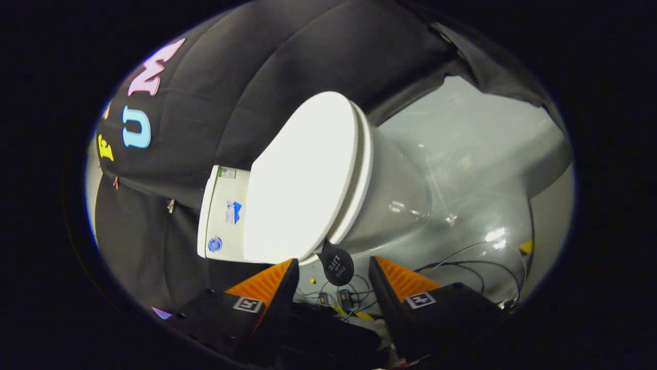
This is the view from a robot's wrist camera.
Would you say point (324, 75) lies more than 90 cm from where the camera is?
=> no
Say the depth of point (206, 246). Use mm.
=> 355 mm
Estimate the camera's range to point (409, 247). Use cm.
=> 46.1 cm
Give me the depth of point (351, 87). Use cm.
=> 50.2 cm
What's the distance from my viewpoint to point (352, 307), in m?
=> 0.506 m
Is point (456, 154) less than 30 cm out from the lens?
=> no
